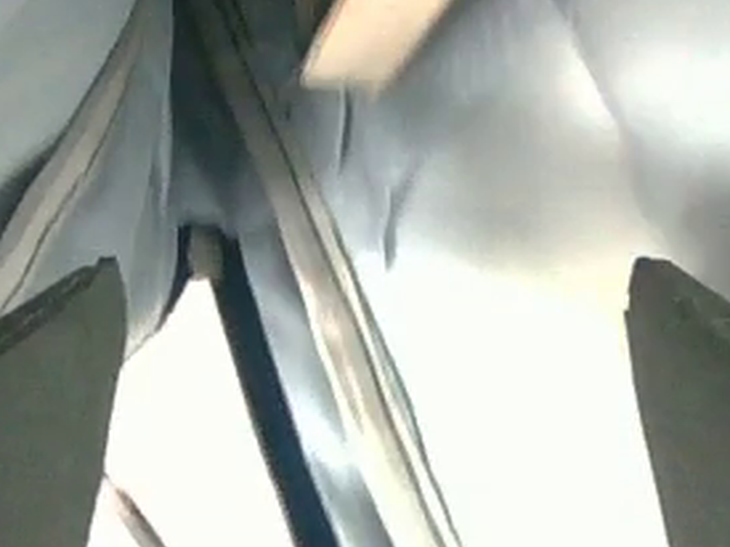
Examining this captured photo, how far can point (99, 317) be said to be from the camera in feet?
0.468

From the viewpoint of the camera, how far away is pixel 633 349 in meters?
0.146

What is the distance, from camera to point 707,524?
0.113 meters

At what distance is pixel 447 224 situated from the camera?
0.210 metres

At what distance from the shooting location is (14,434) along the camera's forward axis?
11.4 centimetres

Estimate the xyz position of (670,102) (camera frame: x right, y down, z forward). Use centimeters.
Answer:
(4.7, -2.6, 15.6)

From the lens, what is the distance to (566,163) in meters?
0.178

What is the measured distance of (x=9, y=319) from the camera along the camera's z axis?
0.125m

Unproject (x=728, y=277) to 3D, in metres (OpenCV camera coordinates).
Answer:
(0.054, 0.001, 0.153)

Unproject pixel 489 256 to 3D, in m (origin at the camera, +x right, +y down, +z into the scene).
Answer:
(0.024, -0.004, 0.200)

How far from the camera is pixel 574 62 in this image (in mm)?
171

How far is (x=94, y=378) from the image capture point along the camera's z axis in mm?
140
